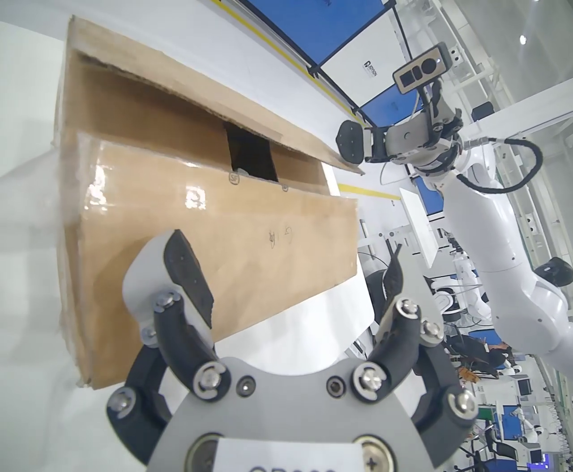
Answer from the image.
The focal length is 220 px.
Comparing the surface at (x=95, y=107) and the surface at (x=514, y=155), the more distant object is the surface at (x=514, y=155).
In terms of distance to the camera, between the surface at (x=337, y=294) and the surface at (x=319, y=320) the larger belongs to the surface at (x=337, y=294).
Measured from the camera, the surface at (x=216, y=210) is 15.0 centimetres away.
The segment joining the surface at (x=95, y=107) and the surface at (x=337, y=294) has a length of 57.2 centimetres.
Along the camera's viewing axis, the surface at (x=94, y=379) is 9.3 centimetres out.
